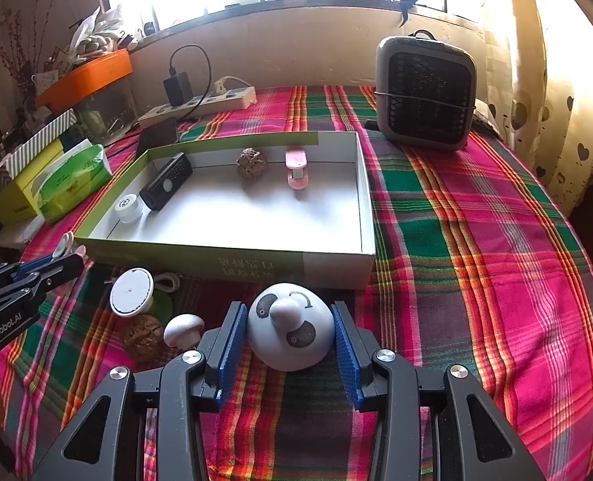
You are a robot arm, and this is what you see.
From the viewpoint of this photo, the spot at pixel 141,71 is 45.6 centimeters away.
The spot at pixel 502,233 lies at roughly 16.8 centimeters from the camera.
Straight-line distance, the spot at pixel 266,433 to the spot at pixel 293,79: 61.7 centimeters.
